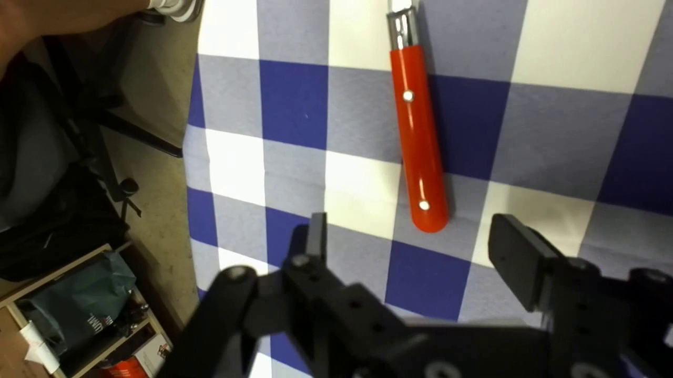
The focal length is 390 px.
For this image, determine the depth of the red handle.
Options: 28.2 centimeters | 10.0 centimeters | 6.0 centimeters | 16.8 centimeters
16.8 centimeters
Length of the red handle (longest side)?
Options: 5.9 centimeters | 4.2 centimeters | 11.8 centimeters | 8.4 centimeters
8.4 centimeters
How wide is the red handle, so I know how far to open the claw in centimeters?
1.5 centimeters
